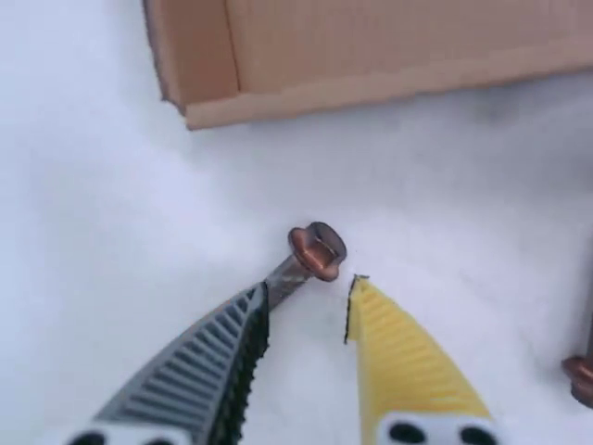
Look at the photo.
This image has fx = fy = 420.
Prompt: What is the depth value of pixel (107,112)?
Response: 14.3 cm

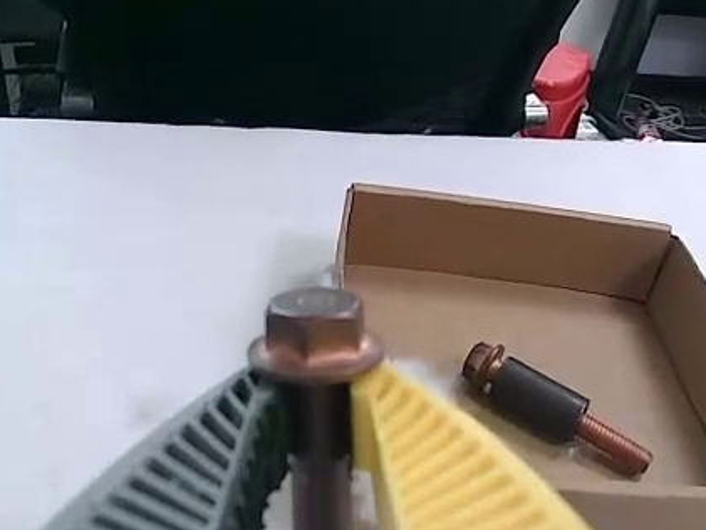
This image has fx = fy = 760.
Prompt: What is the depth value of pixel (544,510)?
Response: 9.0 cm

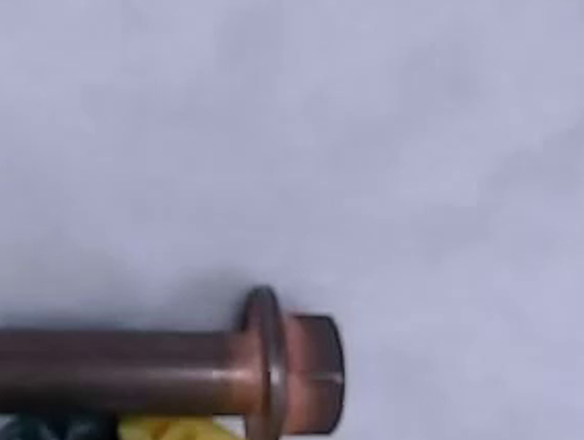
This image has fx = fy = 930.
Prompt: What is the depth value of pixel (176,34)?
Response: 9.8 cm

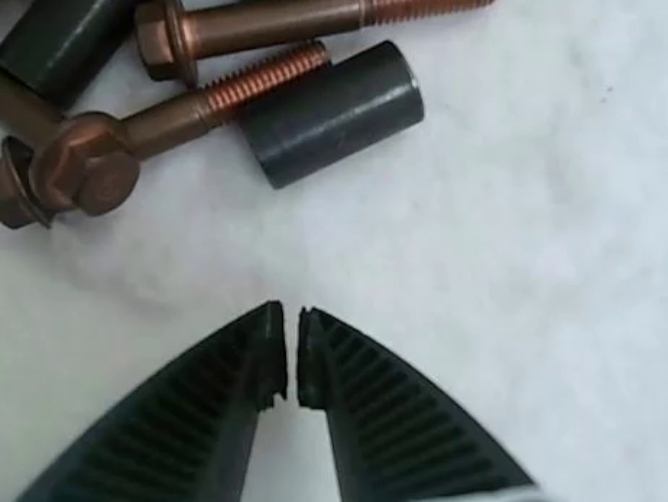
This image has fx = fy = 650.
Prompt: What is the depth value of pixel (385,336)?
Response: 13.1 cm

